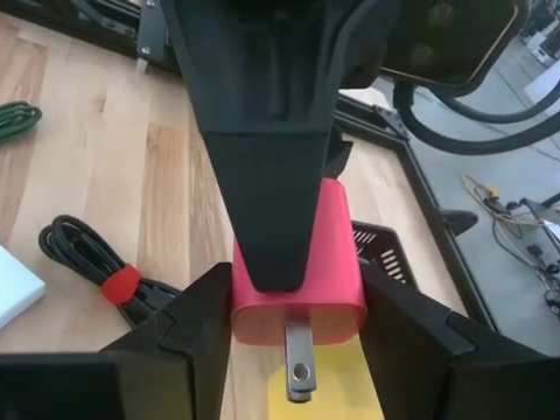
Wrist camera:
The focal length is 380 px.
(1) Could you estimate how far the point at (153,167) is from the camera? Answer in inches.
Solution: 14.0 inches.
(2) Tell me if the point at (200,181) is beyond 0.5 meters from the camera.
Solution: No.
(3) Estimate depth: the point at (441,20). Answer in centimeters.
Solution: 13.9 centimeters.
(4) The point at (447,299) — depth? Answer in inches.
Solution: 18.7 inches.
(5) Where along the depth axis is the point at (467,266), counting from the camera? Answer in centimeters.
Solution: 51.0 centimeters.
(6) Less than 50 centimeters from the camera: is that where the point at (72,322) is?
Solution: Yes.
